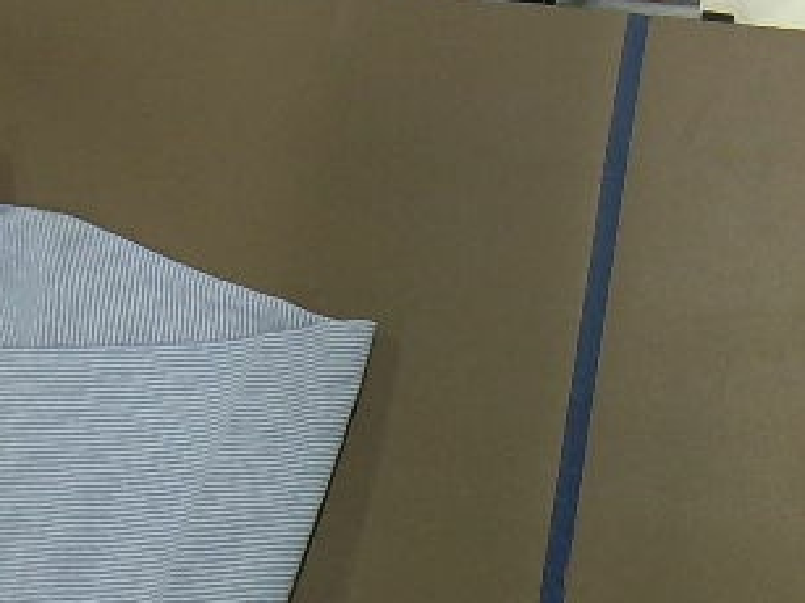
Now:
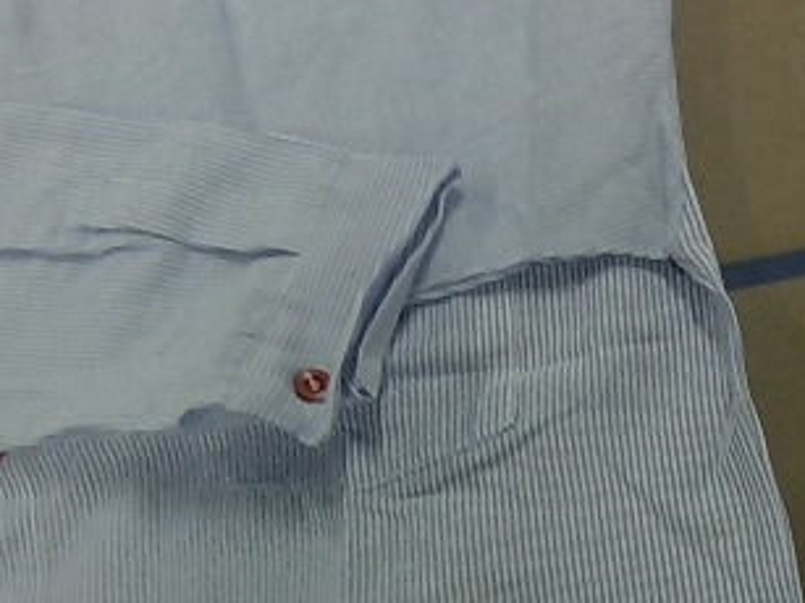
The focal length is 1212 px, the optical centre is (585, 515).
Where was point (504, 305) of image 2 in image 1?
out of view
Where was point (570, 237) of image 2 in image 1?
out of view
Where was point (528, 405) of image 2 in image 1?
out of view
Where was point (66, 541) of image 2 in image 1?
out of view
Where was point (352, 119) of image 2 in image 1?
out of view
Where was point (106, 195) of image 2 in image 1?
out of view
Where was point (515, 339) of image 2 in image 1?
out of view
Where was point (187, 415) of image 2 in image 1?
out of view
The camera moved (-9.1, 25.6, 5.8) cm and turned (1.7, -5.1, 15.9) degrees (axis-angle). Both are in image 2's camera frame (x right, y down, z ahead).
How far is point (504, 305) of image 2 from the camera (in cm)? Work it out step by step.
Same point in image 1: out of view, so can't triangulate
Depth by eye ≈ 41.2 cm
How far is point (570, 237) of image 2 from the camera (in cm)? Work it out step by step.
Same point in image 1: out of view, so can't triangulate
Depth by eye ≈ 40.9 cm
